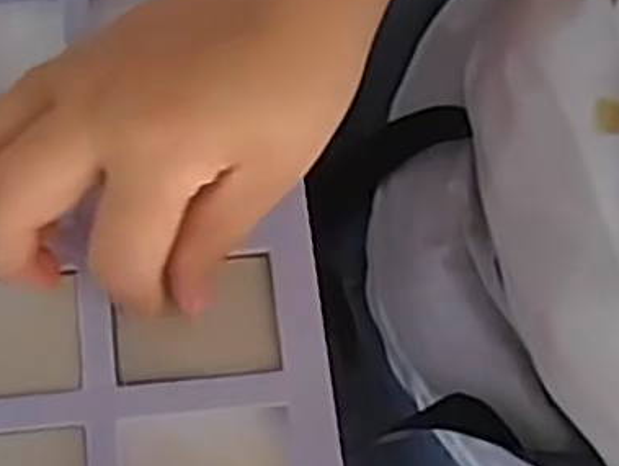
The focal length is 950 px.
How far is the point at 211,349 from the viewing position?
31.7 cm

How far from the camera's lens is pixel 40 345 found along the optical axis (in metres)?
0.31

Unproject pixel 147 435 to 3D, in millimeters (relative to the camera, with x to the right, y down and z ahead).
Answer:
(-51, 64, 304)

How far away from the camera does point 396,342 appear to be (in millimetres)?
418

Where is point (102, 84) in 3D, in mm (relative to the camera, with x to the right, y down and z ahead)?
(-58, -41, 259)

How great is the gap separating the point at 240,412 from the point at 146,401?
0.03m

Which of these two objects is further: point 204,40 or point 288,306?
point 288,306

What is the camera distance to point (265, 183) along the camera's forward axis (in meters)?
0.28

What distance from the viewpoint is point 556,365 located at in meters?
0.33

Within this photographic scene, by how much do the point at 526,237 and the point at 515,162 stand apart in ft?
0.08

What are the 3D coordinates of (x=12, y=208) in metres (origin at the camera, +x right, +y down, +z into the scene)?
(-0.083, -0.006, 0.259)

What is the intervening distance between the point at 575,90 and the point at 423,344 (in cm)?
13.6

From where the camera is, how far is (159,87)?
0.25 meters

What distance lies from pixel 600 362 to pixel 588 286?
0.02 meters

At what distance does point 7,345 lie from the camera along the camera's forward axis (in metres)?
0.30

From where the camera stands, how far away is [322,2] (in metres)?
0.28

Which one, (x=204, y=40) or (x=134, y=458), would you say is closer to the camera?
(x=204, y=40)

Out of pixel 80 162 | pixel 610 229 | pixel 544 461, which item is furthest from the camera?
pixel 544 461

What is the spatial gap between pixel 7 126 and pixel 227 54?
6.7 centimetres

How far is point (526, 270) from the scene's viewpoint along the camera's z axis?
0.33 metres

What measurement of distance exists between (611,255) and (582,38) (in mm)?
65

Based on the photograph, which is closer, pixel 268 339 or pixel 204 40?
pixel 204 40

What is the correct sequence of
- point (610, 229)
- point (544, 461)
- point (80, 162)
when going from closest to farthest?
point (80, 162)
point (610, 229)
point (544, 461)
